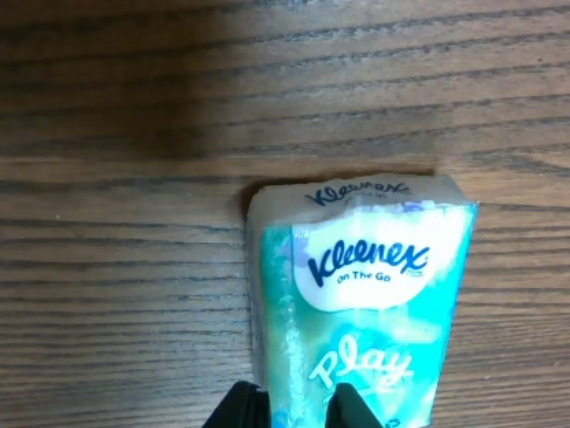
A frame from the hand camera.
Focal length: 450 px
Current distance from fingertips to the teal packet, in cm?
3.9 centimetres
